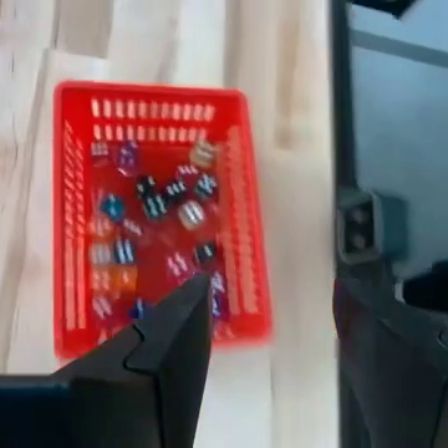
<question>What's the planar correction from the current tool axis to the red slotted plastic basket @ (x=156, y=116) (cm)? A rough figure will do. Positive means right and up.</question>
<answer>[-6, 3]</answer>
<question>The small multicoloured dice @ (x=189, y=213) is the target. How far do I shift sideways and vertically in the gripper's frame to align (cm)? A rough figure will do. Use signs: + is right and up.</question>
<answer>[-4, -3]</answer>
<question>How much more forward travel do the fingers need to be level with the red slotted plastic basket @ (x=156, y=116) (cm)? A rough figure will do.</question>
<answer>18</answer>
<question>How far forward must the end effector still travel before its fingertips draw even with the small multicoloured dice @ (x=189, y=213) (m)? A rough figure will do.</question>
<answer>0.16</answer>
